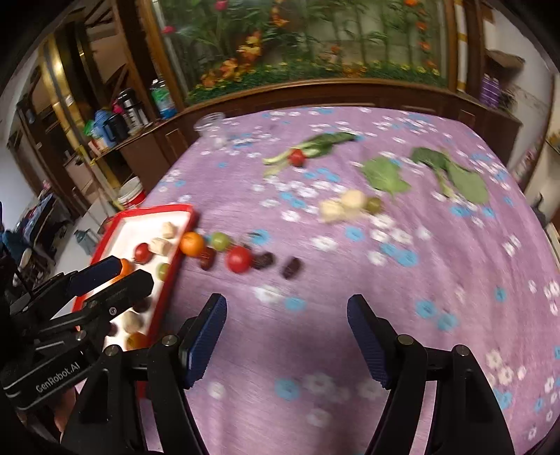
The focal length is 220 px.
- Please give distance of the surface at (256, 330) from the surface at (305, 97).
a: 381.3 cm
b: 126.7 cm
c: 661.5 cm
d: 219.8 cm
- b: 126.7 cm
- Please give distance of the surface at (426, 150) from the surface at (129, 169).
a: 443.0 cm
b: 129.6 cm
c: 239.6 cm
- c: 239.6 cm
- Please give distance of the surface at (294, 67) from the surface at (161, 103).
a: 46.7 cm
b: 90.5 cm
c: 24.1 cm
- b: 90.5 cm
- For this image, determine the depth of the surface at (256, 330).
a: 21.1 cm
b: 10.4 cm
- a: 21.1 cm
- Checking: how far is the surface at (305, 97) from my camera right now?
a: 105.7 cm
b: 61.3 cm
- a: 105.7 cm
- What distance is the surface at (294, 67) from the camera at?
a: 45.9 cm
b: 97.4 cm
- b: 97.4 cm
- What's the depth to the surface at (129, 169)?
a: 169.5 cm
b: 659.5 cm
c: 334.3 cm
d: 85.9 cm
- a: 169.5 cm
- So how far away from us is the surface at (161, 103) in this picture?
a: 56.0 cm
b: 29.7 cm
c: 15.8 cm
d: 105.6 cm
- d: 105.6 cm
